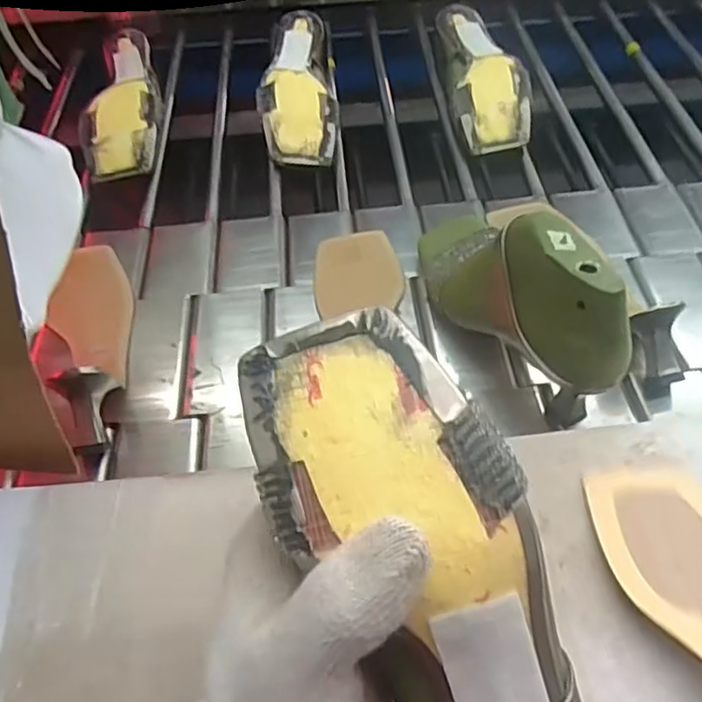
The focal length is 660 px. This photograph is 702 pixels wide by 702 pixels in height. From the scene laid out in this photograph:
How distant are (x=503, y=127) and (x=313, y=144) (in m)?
0.196

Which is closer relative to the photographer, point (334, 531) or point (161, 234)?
point (334, 531)

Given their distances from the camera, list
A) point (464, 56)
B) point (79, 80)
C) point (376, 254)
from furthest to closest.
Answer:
point (79, 80), point (464, 56), point (376, 254)

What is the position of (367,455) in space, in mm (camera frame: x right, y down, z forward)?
(5, 35, 221)

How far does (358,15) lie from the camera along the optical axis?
93.5 cm

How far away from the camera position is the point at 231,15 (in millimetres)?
890

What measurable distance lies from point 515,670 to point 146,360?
38.9cm

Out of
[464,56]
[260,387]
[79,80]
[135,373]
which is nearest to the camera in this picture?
[260,387]

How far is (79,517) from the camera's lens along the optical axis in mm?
380

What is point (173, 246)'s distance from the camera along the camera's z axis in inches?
24.17

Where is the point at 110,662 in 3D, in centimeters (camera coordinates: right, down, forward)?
(-12.2, 15.8, 33.3)

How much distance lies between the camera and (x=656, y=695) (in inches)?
12.33

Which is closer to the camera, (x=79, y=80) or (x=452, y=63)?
(x=452, y=63)

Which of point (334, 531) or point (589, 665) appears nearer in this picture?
point (334, 531)

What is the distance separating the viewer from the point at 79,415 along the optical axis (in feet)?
1.495

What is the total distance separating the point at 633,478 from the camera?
1.253 ft

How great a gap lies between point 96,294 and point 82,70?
442 mm

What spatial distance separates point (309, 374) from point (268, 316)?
322 mm

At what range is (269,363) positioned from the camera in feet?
0.788

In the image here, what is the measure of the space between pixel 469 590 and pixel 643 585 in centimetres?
17.1

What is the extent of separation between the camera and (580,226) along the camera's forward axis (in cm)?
59.7

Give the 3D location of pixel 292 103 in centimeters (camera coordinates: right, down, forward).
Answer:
(-6.0, -25.3, 67.7)

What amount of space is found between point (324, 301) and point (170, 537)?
24.5 centimetres
